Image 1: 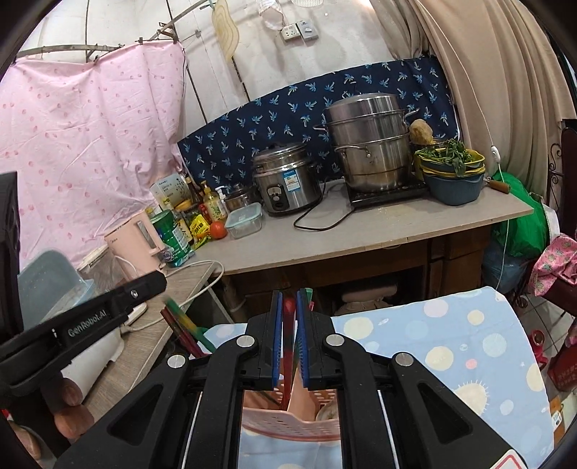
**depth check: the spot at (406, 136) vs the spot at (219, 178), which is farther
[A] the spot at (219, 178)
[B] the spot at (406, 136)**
A

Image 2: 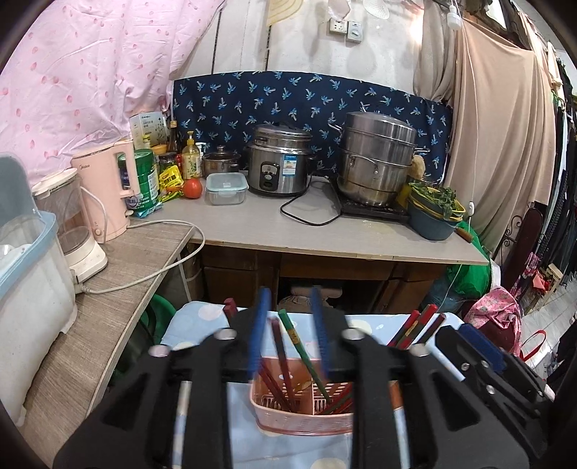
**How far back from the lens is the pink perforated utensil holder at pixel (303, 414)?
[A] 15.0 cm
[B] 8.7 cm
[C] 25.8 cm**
A

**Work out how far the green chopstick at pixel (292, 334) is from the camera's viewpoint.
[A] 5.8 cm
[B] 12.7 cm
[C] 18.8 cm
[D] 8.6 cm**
C

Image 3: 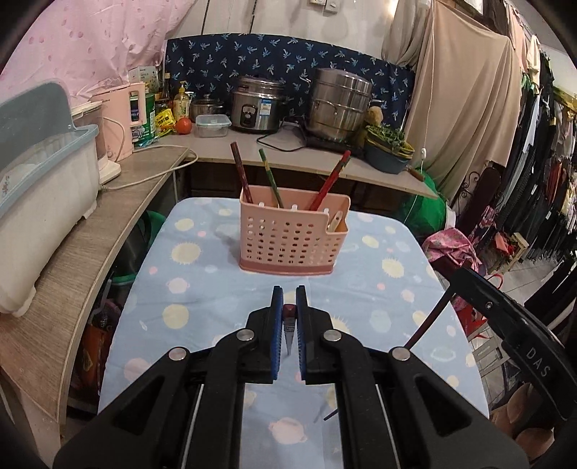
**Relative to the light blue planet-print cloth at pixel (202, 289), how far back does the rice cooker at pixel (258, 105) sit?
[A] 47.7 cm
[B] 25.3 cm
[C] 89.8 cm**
A

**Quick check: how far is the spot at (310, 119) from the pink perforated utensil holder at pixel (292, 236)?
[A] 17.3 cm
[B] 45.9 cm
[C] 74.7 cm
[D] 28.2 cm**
C

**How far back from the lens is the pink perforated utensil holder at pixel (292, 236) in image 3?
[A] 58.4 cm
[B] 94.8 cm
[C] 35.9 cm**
C

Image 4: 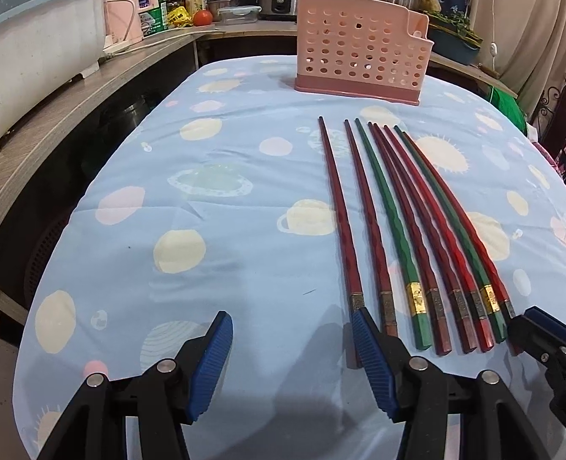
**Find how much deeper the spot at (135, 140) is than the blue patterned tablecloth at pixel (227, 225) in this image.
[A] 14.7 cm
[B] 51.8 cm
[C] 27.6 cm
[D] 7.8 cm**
D

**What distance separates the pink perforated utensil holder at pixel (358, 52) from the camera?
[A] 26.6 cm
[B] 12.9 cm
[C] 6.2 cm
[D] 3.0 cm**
A

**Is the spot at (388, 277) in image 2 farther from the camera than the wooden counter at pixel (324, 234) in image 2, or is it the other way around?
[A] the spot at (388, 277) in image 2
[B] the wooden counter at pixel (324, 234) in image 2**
A

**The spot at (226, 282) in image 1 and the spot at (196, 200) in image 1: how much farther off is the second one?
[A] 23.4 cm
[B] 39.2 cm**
A

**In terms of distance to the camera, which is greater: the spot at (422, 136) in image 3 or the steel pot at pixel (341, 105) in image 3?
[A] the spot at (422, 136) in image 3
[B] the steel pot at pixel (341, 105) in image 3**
A

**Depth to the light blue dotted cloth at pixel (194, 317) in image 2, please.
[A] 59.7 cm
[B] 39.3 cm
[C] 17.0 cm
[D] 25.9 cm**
B

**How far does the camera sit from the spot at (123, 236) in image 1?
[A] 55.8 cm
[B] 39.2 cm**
A

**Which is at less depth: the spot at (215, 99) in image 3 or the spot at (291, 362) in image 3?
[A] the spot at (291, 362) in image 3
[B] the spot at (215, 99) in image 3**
A

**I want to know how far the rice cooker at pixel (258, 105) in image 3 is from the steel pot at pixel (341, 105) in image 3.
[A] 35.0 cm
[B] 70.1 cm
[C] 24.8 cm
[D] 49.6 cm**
A

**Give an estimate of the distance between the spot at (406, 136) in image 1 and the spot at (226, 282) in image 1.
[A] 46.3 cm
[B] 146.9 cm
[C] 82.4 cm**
C

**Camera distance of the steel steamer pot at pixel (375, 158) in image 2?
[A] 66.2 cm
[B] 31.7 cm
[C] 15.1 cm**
A

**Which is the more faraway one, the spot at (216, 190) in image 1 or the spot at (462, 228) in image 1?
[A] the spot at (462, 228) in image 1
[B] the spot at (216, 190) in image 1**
B

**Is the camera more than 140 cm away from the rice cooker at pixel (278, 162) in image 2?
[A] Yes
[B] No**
B

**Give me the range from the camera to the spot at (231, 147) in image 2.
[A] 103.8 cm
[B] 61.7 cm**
A

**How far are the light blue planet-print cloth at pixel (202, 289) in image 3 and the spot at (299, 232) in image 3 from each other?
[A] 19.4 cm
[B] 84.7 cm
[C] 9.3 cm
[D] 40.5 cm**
A

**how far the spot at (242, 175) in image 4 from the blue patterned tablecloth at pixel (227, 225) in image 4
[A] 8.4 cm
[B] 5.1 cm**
B

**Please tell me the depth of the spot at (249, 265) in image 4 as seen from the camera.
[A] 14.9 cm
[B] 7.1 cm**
A

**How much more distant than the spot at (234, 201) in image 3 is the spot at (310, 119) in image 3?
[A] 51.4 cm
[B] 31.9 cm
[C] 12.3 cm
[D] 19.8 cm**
B

